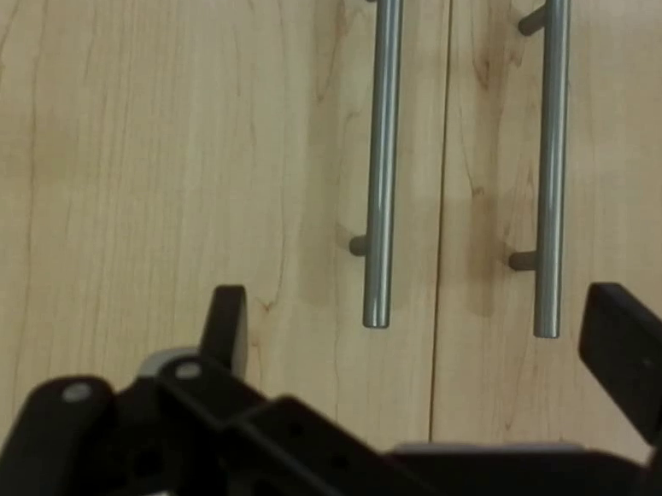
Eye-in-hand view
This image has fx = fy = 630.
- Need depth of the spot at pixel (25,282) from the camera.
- The spot at pixel (25,282) has a depth from the camera of 25.4 centimeters.
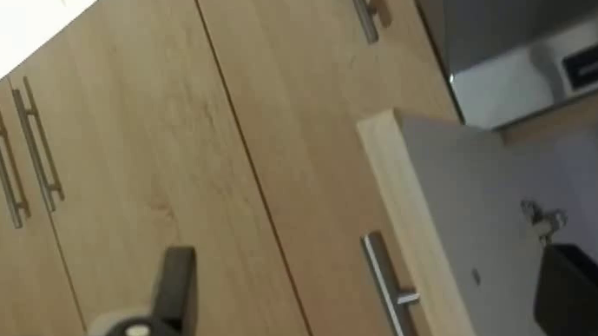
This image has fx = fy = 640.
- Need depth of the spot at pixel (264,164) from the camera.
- The spot at pixel (264,164) has a depth from the camera of 75.4 centimeters.
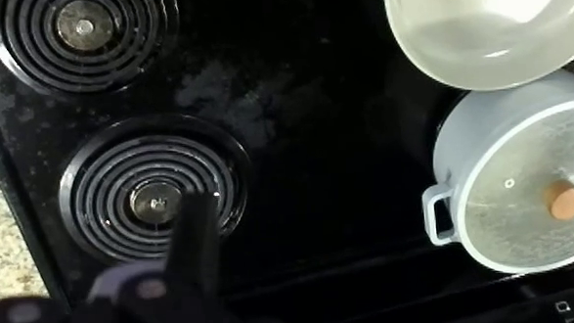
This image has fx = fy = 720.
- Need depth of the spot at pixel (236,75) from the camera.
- The spot at pixel (236,75) has a depth from the camera of 78.8 centimeters.
